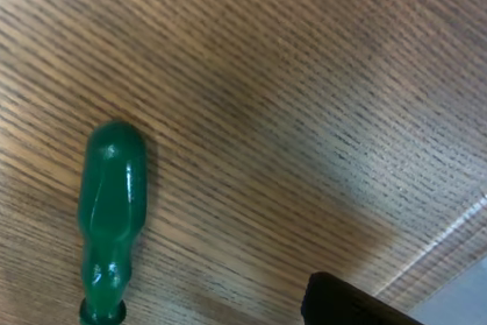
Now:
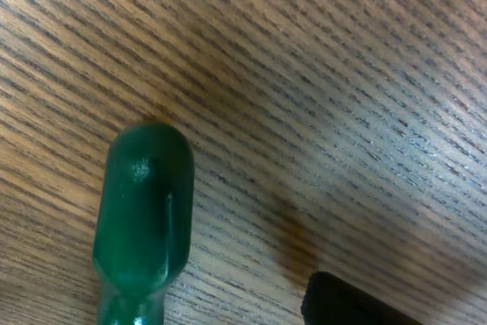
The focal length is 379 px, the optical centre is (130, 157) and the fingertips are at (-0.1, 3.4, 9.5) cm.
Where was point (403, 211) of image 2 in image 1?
[310, 188]
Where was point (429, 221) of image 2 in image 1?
[330, 196]
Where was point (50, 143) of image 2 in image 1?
[46, 138]
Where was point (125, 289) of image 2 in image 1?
[100, 241]
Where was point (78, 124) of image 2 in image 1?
[66, 123]
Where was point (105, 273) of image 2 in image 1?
[85, 228]
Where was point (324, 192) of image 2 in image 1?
[249, 174]
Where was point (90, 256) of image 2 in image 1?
[75, 225]
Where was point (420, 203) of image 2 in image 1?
[320, 182]
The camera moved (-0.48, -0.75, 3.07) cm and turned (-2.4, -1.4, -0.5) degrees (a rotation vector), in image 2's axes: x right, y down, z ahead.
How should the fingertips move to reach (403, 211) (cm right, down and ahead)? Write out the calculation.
Same point in image 1: (310, 188)
Lens distortion: small
Corrected for the turn = (310, 188) rotated by (2.4, 1.4, 0.5) degrees = (321, 174)
Shift in x = 321 - 403 = -82 px
Pixels from centre = 321 - 130 = 191 px
Depth = (focal length × move right - pixels from centre × move ahead) / shift = (379 × (-0.48) - 191 × 3.07) / (-82) = (-181.92 - 586.37) / (-82) = -768.29 / (-82) = 9.4 cm
Right of the camera ≈ 6.9 cm
Down from the camera ≈ 1.4 cm
Offset = (right, down, depth) - fingertips = (6.9, 1.4, 9.4) - (-0.1, 3.4, 9.5) = (7.0, -2.0, -0.1) cm
Between the fingers? no
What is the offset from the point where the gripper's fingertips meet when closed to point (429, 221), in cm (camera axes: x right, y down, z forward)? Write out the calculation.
Same point in image 1: (330, 196)
Lens distortion: small
Corrected for the turn = (330, 196) rotated by (2.4, 1.4, 0.5) degrees = (341, 182)
Shift in x = 341 - 429 = -88 px
Pixels from centre = 341 - 130 = 211 px
Depth = (focal length × move right - pixels from centre × move ahead) / shift = (379 × (-0.48) - 211 × 3.07) / (-88) = (-181.92 - 647.77) / (-88) = -829.69 / (-88) = 9.4 cm
Right of the camera ≈ 7.6 cm
Down from the camera ≈ 1.6 cm
Offset = (right, down, depth) - fingertips = (7.6, 1.6, 9.4) - (-0.1, 3.4, 9.5) = (7.7, -1.8, -0.1) cm
Between the fingers? no
